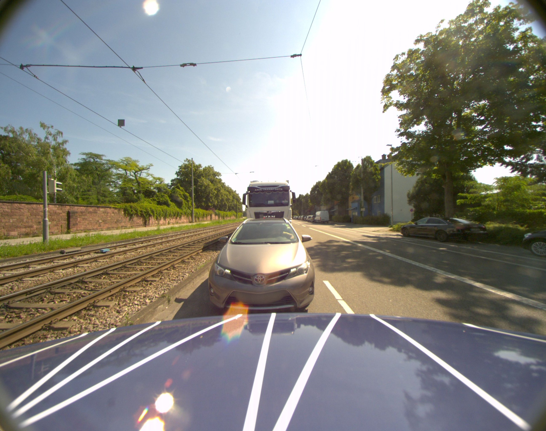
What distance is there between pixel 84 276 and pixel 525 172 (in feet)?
128

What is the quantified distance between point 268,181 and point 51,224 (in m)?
14.4

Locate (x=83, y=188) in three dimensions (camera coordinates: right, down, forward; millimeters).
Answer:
(-28270, -4393, 28521)

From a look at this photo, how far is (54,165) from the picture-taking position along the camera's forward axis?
2518 centimetres

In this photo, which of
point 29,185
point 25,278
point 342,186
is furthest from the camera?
point 342,186

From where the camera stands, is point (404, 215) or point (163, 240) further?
point (404, 215)

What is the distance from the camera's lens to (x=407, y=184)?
30.8m

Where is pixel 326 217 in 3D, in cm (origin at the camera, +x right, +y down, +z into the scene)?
(1091, -13, 4019)

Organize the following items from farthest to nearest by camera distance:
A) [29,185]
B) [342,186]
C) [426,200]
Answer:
[342,186] > [29,185] > [426,200]

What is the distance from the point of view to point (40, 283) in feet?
16.2

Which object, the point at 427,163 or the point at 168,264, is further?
the point at 427,163

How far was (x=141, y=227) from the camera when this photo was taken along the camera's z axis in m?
20.8

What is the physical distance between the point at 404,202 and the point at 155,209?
36.0 metres

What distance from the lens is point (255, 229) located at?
4.57 meters

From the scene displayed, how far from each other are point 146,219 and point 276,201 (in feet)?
59.4

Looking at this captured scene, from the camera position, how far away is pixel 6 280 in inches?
206

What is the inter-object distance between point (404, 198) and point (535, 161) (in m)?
13.4

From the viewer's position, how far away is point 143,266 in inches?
254

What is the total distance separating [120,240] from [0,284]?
6224 millimetres

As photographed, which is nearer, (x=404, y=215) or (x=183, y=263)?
(x=183, y=263)

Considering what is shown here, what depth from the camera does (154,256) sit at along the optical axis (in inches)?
295

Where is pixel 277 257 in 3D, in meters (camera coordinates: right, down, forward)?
(0.05, 0.68, 3.31)

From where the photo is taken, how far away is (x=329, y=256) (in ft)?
24.8
